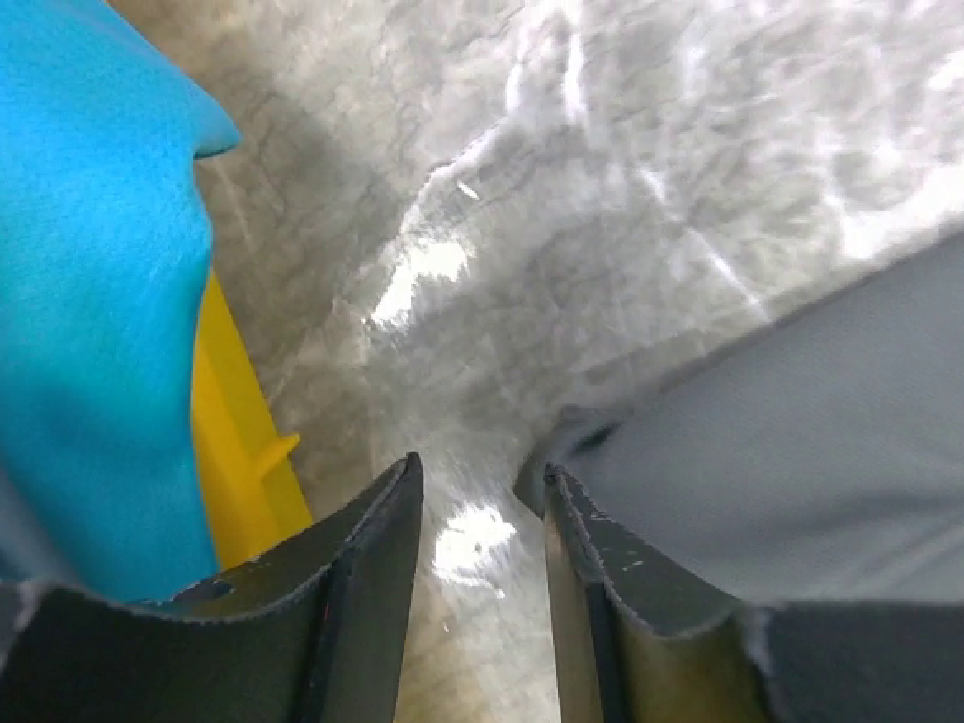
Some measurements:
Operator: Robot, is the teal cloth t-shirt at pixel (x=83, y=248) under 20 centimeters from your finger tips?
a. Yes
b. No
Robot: a
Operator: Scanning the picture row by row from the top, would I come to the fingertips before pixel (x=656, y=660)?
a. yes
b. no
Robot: a
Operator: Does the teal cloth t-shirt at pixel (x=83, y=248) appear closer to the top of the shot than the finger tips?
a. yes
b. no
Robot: a
